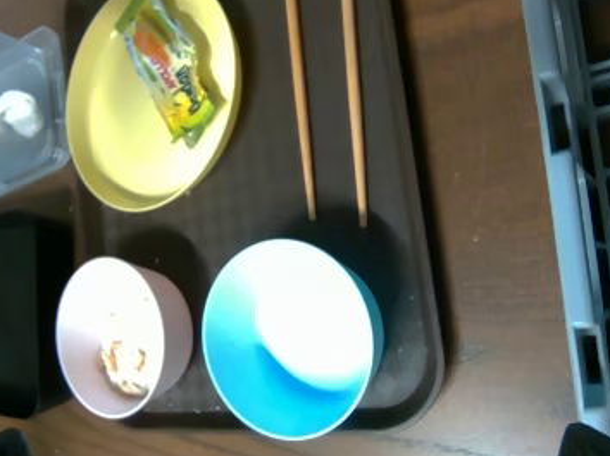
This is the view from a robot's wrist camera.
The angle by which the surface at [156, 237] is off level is 0°.
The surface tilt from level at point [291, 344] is 4°.
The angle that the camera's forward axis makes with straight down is 30°.
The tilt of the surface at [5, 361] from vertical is 89°.
